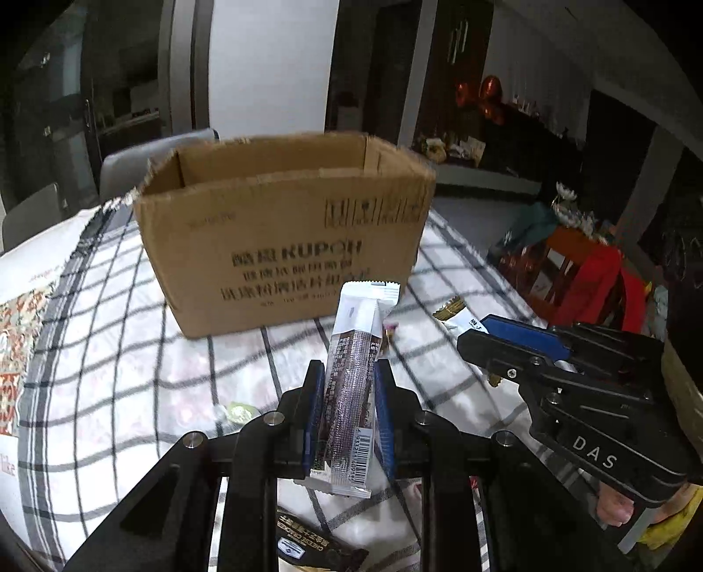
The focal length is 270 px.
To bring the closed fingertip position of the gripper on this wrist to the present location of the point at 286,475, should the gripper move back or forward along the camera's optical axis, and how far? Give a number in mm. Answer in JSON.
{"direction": "back", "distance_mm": 64}

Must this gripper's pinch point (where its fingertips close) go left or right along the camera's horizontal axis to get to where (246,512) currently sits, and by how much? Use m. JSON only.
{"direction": "left", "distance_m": 0.023}

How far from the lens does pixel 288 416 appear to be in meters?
0.082

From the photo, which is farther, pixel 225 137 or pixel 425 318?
pixel 225 137

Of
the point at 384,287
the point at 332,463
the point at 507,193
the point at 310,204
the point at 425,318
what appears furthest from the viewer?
the point at 507,193

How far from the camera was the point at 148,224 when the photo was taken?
14.0 cm

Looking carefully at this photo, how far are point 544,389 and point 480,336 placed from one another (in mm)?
50

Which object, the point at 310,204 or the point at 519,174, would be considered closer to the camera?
the point at 310,204

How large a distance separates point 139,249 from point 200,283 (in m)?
0.259

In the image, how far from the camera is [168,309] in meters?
0.259

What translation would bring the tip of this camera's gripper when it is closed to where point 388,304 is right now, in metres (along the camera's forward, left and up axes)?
(0.011, -0.021, 0.032)

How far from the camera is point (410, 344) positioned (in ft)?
0.874

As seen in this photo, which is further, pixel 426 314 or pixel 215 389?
pixel 426 314

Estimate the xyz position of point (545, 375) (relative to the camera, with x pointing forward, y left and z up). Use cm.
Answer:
(8.7, -8.1, -3.2)

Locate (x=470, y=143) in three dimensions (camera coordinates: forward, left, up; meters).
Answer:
(2.117, -1.191, 1.514)

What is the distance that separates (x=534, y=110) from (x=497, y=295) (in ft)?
11.222

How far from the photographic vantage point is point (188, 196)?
14.0cm

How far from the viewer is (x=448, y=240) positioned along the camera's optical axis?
0.414 m

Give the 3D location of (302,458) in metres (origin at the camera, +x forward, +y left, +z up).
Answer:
(0.068, 0.013, -0.046)

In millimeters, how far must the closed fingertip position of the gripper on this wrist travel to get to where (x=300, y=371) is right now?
114

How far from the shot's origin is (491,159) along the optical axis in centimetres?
231.3

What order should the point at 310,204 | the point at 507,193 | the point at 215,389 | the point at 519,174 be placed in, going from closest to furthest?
the point at 310,204
the point at 215,389
the point at 519,174
the point at 507,193

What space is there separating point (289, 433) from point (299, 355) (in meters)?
0.171

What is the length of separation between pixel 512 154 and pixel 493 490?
132.78 inches

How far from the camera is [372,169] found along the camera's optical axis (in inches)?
11.63

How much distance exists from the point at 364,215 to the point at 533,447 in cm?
26.6

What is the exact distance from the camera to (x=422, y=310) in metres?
0.300
